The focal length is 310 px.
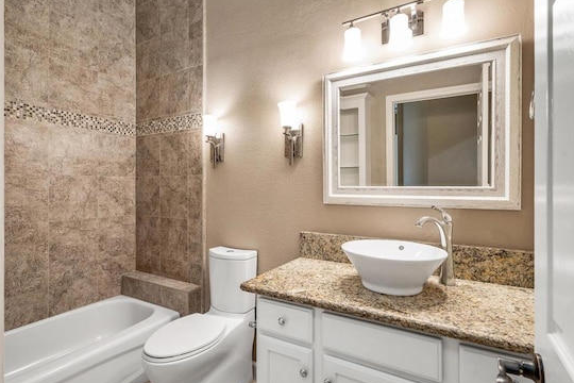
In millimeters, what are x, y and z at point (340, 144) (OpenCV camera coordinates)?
(311, -278, 1815)

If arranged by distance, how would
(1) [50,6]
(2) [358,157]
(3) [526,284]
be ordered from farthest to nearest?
(1) [50,6] > (2) [358,157] > (3) [526,284]

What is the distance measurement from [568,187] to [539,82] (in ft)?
0.91

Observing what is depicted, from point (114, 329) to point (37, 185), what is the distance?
125 centimetres

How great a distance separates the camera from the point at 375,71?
1.68 metres

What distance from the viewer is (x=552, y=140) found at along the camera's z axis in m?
0.57

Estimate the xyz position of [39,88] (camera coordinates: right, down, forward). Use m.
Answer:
(-1.73, -0.72, 2.09)

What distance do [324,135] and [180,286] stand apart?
1561 mm

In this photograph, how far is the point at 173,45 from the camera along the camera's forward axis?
244 cm

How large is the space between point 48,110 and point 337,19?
207cm

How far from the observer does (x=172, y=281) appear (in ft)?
8.07

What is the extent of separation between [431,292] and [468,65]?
105 cm

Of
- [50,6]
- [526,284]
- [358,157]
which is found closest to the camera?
[526,284]

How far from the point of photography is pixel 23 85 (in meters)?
2.01

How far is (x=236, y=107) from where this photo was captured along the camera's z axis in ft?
7.10

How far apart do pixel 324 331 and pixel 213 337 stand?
0.75m

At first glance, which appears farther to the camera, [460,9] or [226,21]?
[226,21]

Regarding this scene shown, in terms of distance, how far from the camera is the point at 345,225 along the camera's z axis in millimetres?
1798

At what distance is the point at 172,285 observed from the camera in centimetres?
237

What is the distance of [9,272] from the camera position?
1.97 meters

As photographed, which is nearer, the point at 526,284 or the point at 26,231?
the point at 526,284

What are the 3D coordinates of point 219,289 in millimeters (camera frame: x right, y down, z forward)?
(-443, 640, 2035)

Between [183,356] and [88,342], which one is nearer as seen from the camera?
[183,356]
